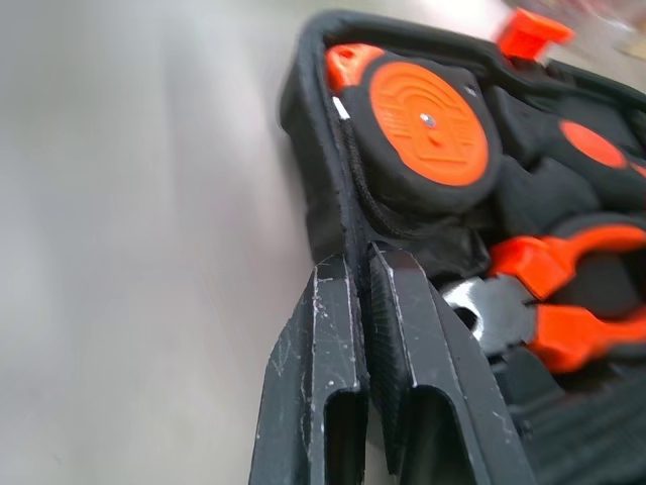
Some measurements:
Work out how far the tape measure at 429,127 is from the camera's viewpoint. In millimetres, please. 115 mm
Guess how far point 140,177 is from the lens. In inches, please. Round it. 4 in
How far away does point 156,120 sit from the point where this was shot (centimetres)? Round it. 12 cm
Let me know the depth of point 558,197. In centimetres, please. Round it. 13 cm
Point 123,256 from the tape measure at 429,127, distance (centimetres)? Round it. 9 cm
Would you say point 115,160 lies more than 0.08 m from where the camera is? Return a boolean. True
